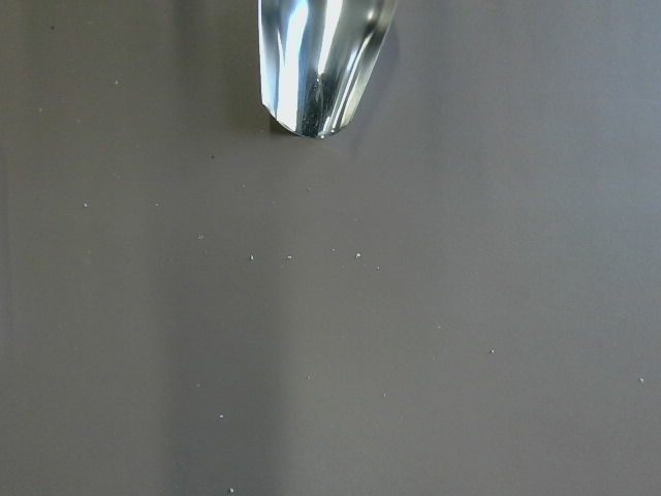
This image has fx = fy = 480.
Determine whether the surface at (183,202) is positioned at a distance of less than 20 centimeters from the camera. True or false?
False.

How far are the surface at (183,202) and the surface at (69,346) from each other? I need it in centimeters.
Roughly 14.5 centimeters.

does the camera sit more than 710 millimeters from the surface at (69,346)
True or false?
False.

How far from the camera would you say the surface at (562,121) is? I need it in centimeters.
Roughly 36.1 centimeters.

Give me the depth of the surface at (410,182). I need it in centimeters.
Roughly 36.5 centimeters.

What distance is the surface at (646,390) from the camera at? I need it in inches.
Roughly 14.0 inches.

